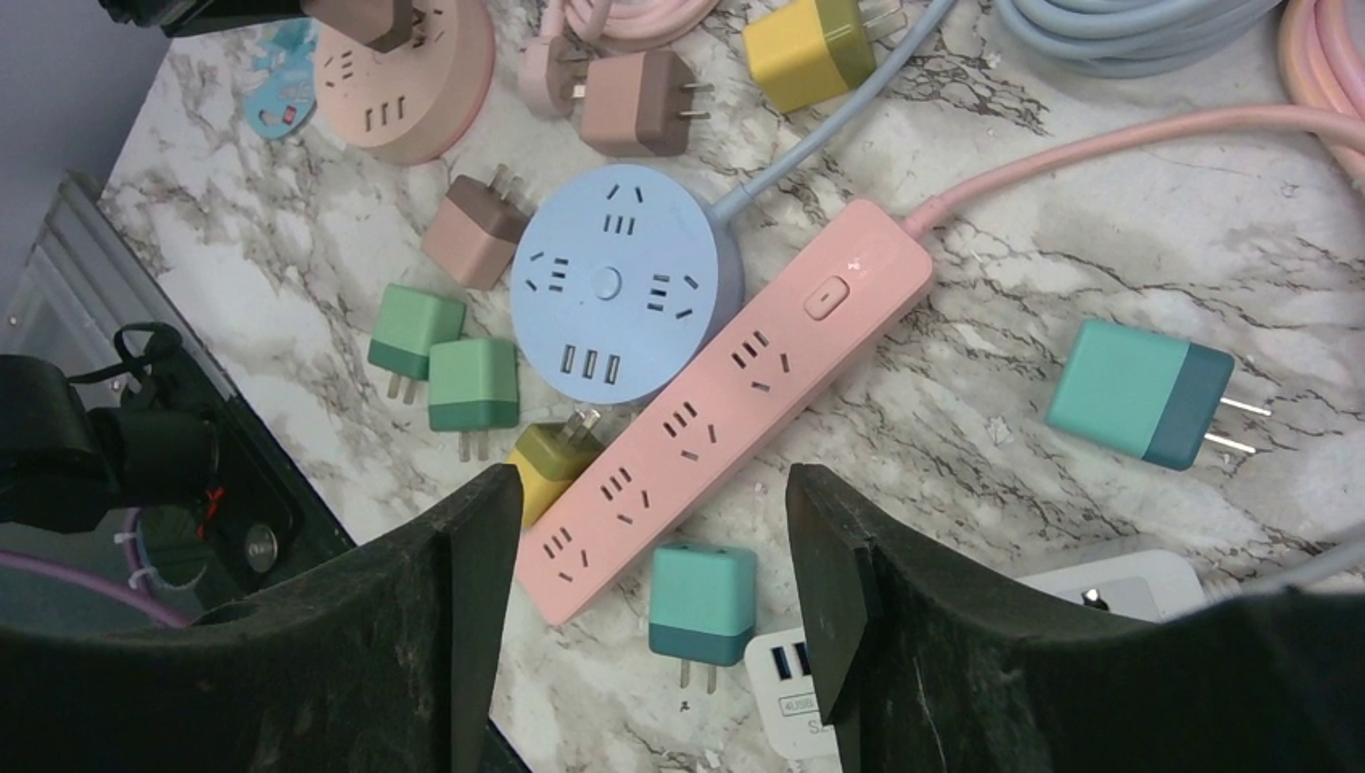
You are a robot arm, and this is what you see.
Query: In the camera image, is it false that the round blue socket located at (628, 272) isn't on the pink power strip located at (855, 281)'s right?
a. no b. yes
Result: a
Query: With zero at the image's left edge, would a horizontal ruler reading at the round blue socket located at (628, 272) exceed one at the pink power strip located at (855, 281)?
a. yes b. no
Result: b
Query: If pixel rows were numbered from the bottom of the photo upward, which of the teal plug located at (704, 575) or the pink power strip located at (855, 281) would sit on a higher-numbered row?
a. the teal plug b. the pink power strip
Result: b
